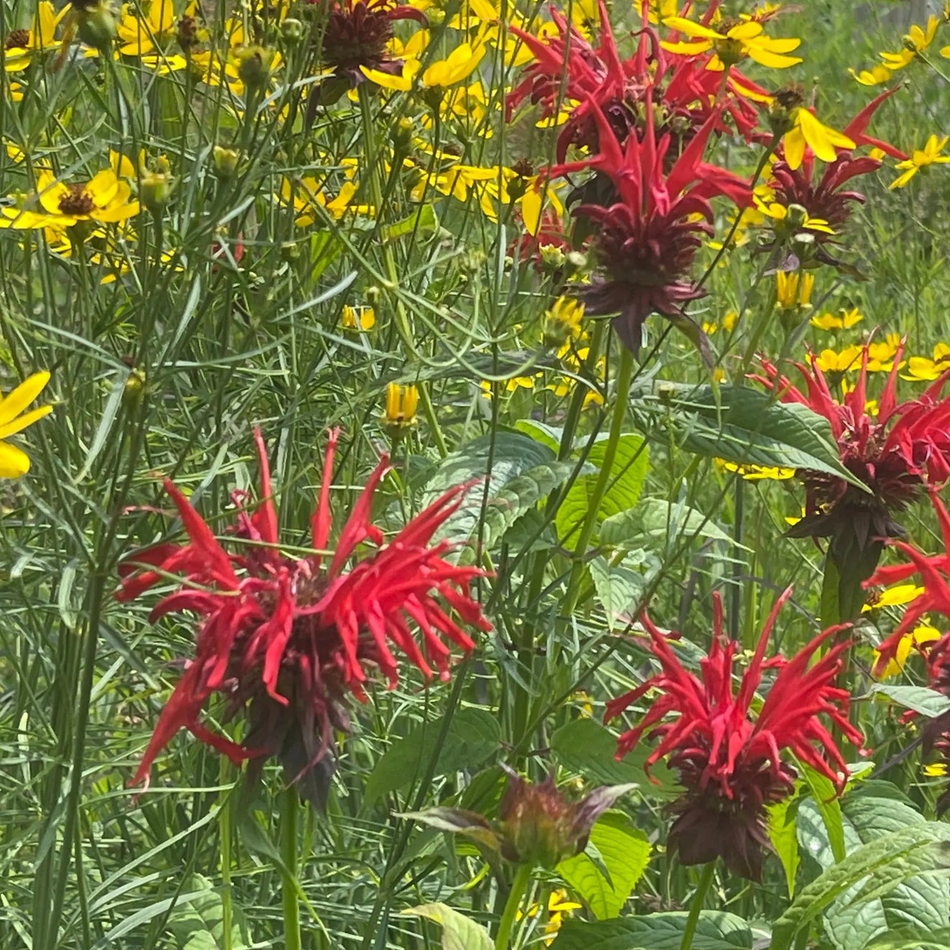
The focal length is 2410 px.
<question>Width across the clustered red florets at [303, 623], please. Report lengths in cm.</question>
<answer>7.0 centimetres</answer>
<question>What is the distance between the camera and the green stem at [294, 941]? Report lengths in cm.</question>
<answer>47.5 centimetres</answer>
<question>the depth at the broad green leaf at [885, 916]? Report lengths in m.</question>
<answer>0.539 metres</answer>
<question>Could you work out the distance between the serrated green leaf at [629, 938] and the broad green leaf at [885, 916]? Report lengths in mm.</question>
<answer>63 millimetres</answer>
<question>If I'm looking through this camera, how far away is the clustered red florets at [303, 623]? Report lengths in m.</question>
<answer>0.455 metres</answer>
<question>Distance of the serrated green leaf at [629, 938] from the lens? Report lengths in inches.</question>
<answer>20.3 inches</answer>
